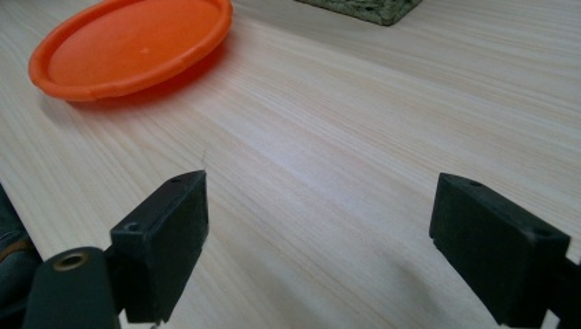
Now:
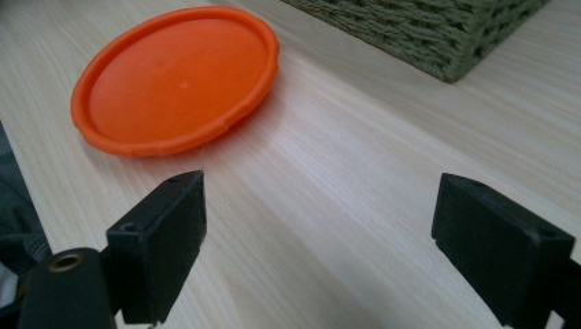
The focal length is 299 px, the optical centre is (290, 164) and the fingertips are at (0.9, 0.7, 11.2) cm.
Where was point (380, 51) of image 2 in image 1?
[325, 10]
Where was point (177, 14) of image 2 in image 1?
out of view
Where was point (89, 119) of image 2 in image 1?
[48, 75]
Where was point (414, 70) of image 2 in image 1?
[356, 21]
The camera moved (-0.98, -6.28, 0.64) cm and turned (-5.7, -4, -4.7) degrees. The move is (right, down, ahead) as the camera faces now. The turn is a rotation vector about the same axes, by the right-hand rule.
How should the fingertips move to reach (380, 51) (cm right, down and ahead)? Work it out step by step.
Match in image 1: (325, 10)
Lens distortion: small
With the camera's turn undone = (325, 10) rotated by (5.7, 4, 4.7) degrees = (364, -27)
Parallax in y = -27 − 51 = -78 px
Pixels from centre = -27 − 164 = -191 px
Depth = (focal length × move down − pixels from centre × move ahead) ÷ parallax = (299 × (-6.28) − (-191) × 0.64) ÷ (-78) = (-1877.72 − (-122.24)) ÷ (-78) = -1755.48 ÷ (-78) = 22.5 cm
Right of the camera = (x − centre x) × depth ÷ focal length = (380 − 290) × 22.5 ÷ 299 = 6.8 cm
Down from the camera = (y − centre y) × depth ÷ focal length = (51 − 164) × 22.5 ÷ 299 = -8.5 cm
Offset = (right, down, depth) − fingertips = (6.8, -8.5, 22.5) − (0.9, 0.7, 11.2) = (5.9, -9.2, 11.3) cm
If I closed now, would that point be between the fingertips? no
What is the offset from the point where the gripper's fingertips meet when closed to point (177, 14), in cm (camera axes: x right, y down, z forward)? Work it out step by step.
Match in image 1: out of view, so can't triangulate
Depth ≈ 25.0 cm
Right of the camera ≈ -9.5 cm
Down from the camera ≈ -12.7 cm
Offset = (right, down, depth) − fingertips = (-9.5, -12.7, 25.0) − (0.9, 0.7, 11.2) = (-10.4, -13.4, 13.8) cm
If I closed now, would that point be between the fingertips? no
